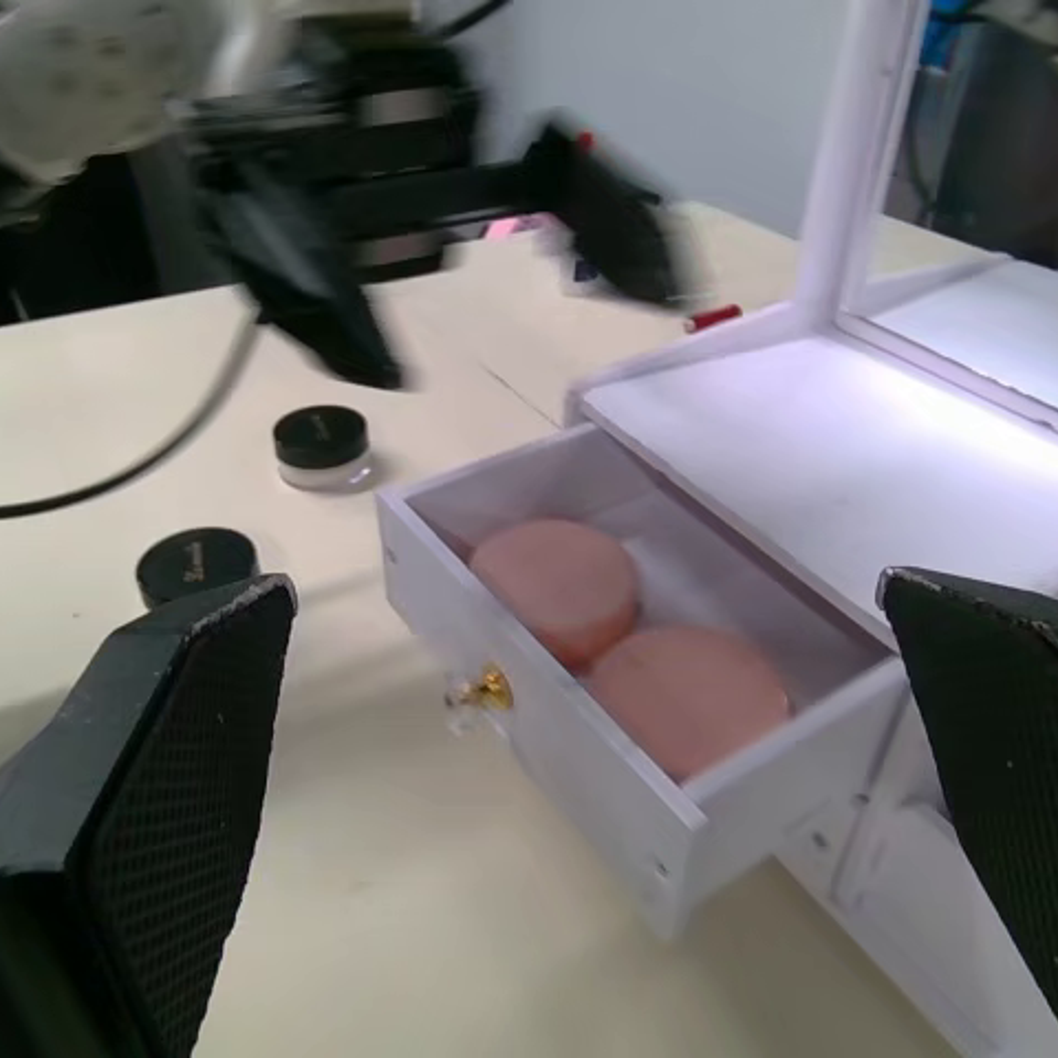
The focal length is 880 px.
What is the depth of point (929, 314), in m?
0.383
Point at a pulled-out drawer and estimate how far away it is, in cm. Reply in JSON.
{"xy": [673, 838], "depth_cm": 18.9}
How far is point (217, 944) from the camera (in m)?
0.075
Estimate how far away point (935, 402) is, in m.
0.324
